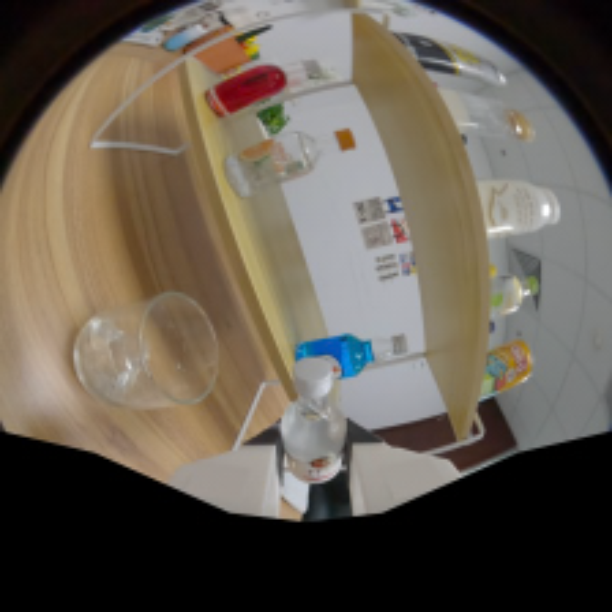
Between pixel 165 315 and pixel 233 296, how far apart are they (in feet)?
0.992

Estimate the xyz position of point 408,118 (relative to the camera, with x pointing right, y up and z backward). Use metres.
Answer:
(0.090, 0.167, -0.143)

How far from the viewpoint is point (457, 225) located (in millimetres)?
148

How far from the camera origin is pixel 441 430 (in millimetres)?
2291

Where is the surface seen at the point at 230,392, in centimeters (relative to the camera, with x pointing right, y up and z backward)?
(-12.0, -13.5, -35.1)

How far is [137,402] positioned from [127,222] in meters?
0.218

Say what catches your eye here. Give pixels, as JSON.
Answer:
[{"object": "wooden bench", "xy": [69, 233]}, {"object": "pale cap", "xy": [315, 375]}]

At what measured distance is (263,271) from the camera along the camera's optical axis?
0.185 m

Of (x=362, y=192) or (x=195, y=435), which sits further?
(x=362, y=192)

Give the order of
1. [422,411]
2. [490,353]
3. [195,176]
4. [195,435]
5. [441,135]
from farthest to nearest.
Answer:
[422,411] > [195,176] > [195,435] > [490,353] > [441,135]

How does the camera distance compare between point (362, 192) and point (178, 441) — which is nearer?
point (178, 441)

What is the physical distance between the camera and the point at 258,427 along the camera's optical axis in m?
0.396

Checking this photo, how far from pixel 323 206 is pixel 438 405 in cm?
263.1

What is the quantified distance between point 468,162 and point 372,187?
6.092ft

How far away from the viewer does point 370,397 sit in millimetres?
2515

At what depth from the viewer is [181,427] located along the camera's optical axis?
23.1 cm

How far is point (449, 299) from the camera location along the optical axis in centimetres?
21.0

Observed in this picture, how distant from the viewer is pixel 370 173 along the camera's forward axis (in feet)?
5.396
